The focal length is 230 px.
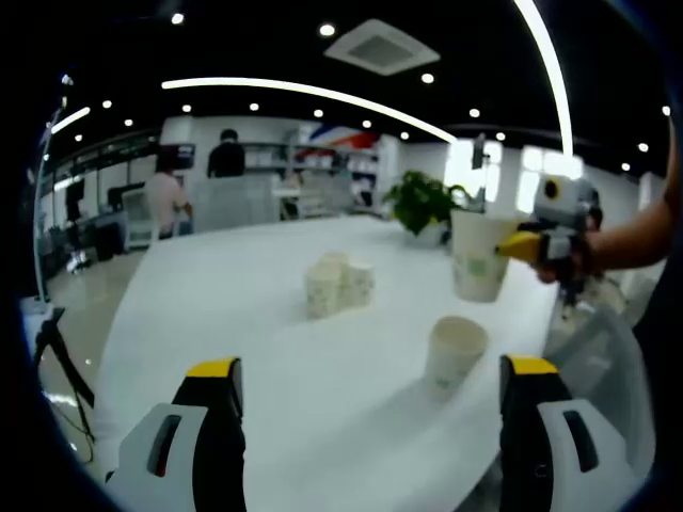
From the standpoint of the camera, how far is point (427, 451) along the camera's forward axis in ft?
0.579

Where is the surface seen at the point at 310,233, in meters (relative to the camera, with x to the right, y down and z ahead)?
(-0.243, -0.131, 0.984)

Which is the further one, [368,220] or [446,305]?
[368,220]

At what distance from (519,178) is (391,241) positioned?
5.165m

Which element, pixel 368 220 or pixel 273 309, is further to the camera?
pixel 368 220

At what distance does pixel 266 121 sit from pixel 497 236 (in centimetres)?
564.1

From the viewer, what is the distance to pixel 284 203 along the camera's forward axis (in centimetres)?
280.4

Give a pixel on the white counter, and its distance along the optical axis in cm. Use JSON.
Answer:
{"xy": [267, 353], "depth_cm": 30.3}

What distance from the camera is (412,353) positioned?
0.337 m

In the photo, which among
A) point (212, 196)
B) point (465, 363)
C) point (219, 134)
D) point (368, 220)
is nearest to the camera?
point (465, 363)

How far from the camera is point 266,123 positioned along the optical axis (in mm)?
4153

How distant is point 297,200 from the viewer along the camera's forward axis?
277.4 cm

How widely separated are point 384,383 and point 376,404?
39 millimetres

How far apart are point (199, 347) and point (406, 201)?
0.799 m

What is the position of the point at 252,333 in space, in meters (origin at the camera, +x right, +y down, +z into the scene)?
(-0.191, 0.120, 0.340)

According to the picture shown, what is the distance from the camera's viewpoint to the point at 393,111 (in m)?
3.894

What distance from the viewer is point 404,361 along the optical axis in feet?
1.052

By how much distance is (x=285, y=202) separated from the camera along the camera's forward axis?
2808 millimetres
